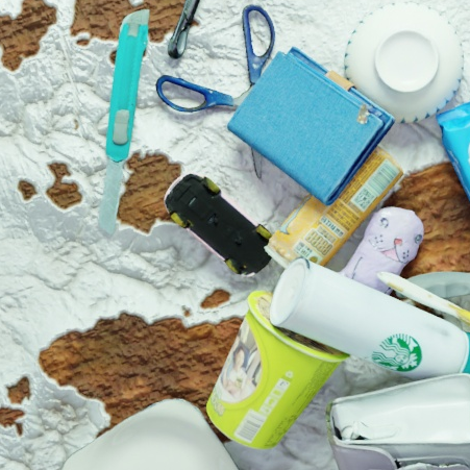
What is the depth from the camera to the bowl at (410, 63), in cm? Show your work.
Edges: (343, 62), (462, 62)
Real size across the line of sight ≈ 11.3 cm
Size in the image = 462 − 343 = 119 px
Focal length ≈ 960 px
Depth = focal length × real size / size in the image = 960 × 11.3 / 119 = 91.2 cm
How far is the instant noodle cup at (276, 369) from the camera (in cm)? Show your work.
Edges: (305, 338), (226, 436)
Real size across the line of sight ≈ 12.2 cm
Size in the image = √((305 − 226)² + (436 − 338)²) = 126 px
Depth = focal length × real size / size in the image = 960 × 12.2 / 126 = 93.0 cm
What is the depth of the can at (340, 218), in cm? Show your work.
Edges: (389, 153), (282, 265)
Real size across the line of sight ≈ 14.9 cm
Size in the image = √((389 − 282)² + (265 − 153)²) = 155 px
Depth = focal length × real size / size in the image = 960 × 14.9 / 155 = 92.3 cm
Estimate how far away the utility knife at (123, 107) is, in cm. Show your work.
Edges: (137, 10), (102, 230)
Real size across the line of sight ≈ 21.8 cm
Size in the image = √((137 − 102)² + (230 − 10)²) = 223 px
Depth = focal length × real size / size in the image = 960 × 21.8 / 223 = 93.8 cm
